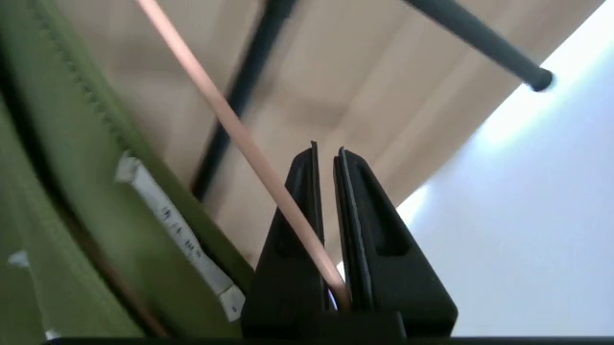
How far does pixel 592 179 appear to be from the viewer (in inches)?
26.13

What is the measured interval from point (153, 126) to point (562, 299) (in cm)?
94.0

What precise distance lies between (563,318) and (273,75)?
32.74 inches

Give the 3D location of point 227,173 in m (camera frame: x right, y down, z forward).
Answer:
(-0.173, 0.003, 0.699)

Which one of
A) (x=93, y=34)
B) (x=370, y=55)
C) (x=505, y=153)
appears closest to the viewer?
(x=93, y=34)

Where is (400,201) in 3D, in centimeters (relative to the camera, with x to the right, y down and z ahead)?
(30.9, 9.4, 101.0)

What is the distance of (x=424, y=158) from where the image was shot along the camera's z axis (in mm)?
892

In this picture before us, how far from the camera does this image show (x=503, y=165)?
78.8cm

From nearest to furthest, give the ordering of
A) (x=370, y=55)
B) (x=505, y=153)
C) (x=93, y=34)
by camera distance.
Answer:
(x=93, y=34), (x=370, y=55), (x=505, y=153)

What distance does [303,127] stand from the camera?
2.173 ft

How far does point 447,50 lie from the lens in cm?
62.9

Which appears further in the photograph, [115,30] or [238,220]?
[238,220]

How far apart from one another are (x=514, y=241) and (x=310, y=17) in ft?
2.380

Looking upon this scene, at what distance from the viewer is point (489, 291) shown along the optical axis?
81.7cm

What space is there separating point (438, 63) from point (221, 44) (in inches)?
17.81

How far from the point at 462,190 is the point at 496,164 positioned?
110 mm

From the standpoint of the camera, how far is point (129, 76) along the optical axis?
0.448m

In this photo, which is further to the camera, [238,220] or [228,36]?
[238,220]

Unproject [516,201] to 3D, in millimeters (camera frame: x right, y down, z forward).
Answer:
(526, 72, 767)

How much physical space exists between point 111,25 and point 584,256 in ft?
3.200

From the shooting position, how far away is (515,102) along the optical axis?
2.499 ft

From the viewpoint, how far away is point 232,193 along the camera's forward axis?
75.2 cm

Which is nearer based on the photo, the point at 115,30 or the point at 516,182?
the point at 115,30
